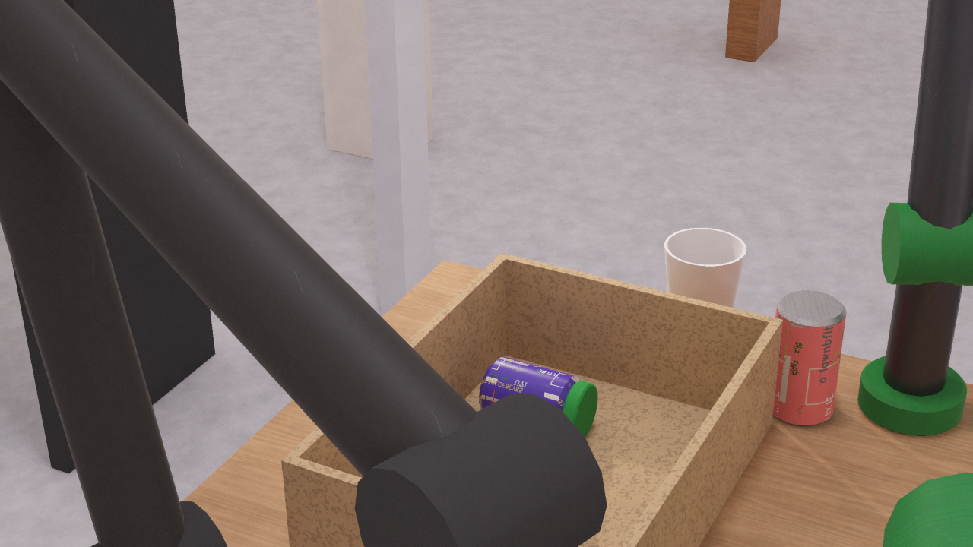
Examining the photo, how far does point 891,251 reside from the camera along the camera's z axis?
1.37 m

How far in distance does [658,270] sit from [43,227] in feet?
8.70

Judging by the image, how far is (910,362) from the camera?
4.602ft

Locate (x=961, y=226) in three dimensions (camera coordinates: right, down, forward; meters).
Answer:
(0.436, -0.044, 1.332)

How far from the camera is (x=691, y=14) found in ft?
16.80

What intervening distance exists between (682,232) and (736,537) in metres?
0.39

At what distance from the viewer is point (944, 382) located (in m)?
1.43

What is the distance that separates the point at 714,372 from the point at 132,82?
0.76m

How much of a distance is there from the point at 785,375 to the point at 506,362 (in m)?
0.27

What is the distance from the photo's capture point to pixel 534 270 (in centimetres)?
148.0

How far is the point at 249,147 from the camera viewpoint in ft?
13.66

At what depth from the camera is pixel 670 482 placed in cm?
116.3

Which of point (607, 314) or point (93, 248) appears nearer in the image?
point (93, 248)

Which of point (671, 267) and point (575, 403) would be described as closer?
point (575, 403)

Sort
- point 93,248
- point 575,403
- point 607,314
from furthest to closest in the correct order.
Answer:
point 607,314 > point 575,403 > point 93,248

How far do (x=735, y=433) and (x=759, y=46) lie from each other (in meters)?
3.58

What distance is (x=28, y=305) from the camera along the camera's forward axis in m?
0.99

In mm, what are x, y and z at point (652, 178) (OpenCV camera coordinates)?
(453, -258, 3960)

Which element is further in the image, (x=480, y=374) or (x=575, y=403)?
(x=480, y=374)

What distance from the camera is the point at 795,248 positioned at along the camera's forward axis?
142.03 inches

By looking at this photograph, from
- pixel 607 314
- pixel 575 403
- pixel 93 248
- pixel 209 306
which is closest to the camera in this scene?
pixel 209 306

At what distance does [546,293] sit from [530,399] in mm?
786

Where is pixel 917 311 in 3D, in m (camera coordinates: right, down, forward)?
(0.408, 0.036, 1.376)
